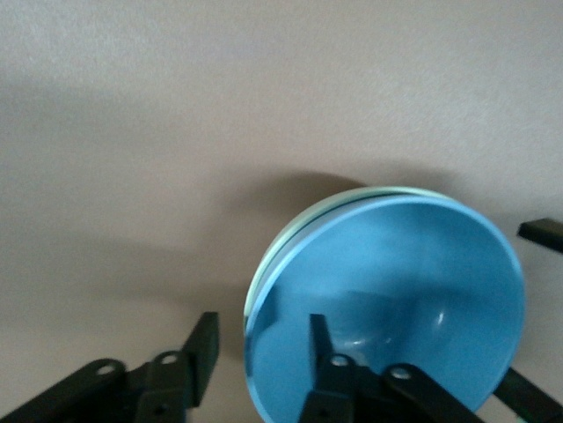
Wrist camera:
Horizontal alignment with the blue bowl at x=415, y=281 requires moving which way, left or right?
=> Right
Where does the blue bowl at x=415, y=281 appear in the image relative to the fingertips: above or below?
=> Above
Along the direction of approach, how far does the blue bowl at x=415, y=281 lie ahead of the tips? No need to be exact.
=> ~4cm
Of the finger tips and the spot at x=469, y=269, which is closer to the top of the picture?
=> The spot at x=469, y=269
